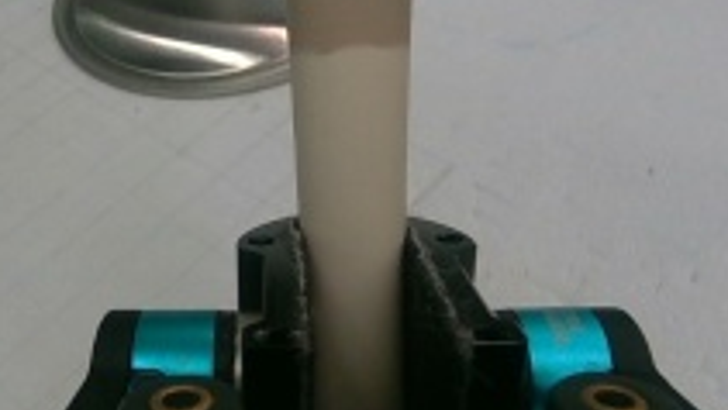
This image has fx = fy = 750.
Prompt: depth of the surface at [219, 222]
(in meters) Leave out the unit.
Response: 0.23

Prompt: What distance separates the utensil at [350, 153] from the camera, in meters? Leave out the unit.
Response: 0.09

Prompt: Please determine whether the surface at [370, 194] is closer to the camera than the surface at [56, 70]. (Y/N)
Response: Y

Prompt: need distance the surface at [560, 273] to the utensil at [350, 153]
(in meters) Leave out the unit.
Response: 0.14

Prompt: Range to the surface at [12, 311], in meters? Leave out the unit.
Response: 0.21

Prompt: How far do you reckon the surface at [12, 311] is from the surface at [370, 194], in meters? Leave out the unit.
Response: 0.16

